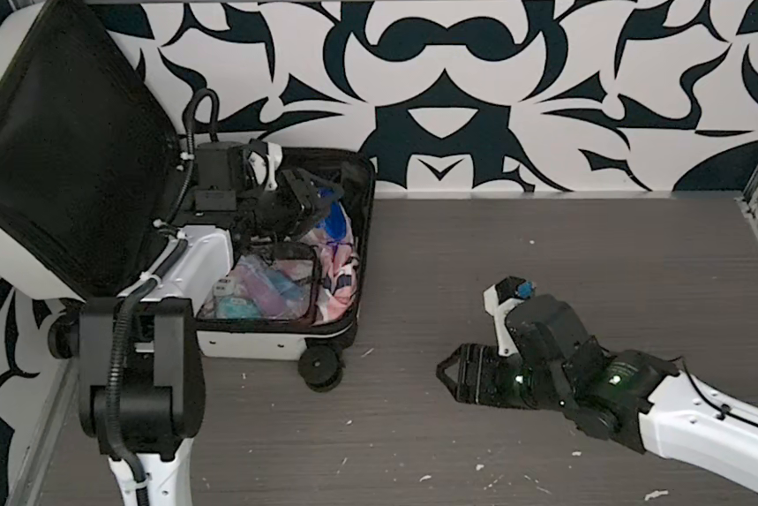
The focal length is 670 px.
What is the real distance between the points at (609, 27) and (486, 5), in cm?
19.4
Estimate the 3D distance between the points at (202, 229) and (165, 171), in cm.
44.0
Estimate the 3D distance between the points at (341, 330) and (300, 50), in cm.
45.2
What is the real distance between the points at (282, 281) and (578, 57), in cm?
59.9
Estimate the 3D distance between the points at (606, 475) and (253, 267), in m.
0.591
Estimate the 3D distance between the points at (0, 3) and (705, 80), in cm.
108.4
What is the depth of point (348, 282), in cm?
100.3
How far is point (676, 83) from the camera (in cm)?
111.5
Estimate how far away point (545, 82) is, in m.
1.115
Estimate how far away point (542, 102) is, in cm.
114.9
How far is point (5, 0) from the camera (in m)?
0.952
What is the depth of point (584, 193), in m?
1.272
